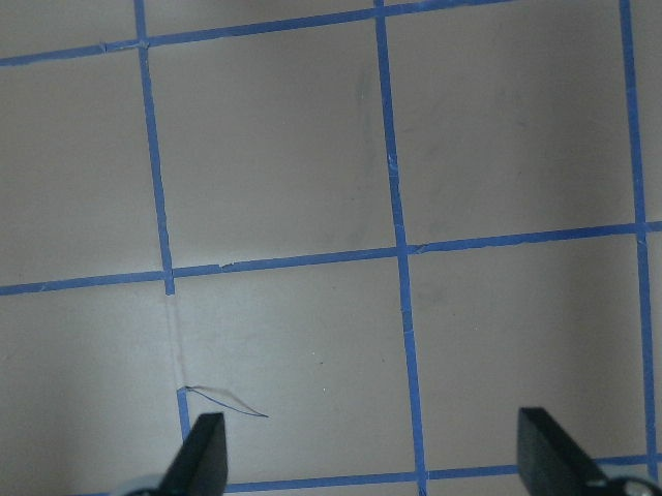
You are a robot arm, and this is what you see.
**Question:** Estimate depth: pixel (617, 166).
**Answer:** 18.6 inches.

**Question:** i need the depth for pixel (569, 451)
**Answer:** 4.6 inches.

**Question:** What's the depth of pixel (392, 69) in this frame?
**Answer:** 18.8 inches.

